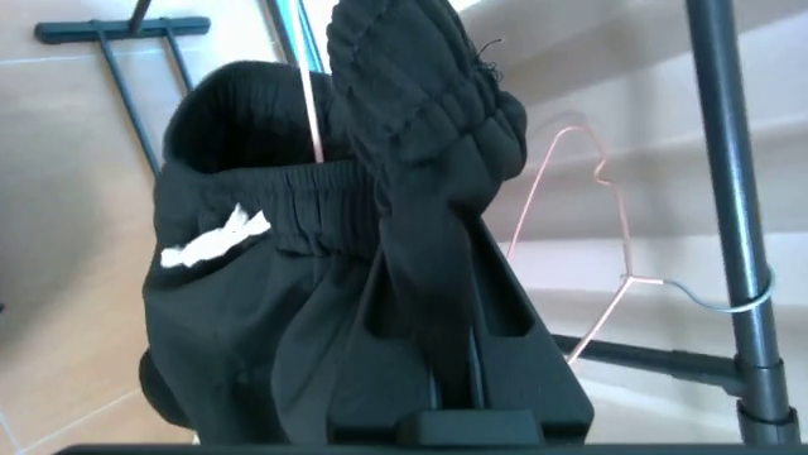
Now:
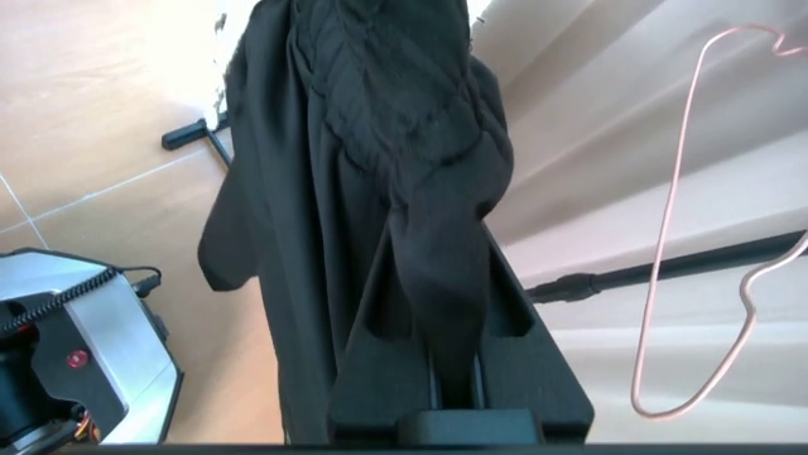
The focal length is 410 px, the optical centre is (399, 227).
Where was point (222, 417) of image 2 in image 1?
[50, 351]
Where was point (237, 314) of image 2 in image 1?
[97, 245]
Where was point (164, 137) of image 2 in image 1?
[39, 26]
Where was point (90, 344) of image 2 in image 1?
out of view
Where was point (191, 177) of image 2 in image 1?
[66, 83]
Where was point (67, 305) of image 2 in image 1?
out of view
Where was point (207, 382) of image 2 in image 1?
[39, 312]
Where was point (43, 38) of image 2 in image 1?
out of view
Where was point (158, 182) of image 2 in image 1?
[20, 77]
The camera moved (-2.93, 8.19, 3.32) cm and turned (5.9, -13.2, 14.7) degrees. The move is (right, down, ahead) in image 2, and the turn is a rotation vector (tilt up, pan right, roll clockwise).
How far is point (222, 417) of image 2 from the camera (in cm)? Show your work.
In image 1: (50, 351)
Lens distortion: small
With the camera's turn undone = (50, 351) rotated by (-5.9, 13.2, -14.7) degrees = (218, 444)
Shift in y = 444 - 417 = 27 px
Pixels from centre = 444 - 227 = 217 px
Depth = (focal length * move down - pixels from centre * move ahead) / shift = (410 * 8.19 - 217 * 3.32) / 27 = (3357.9 - 720.44) / 27 = 2637.46 / 27 = 97.7 cm
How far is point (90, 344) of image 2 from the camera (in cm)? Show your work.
In image 1: out of view, so can't triangulate
Depth by eye ≈ 71.8 cm
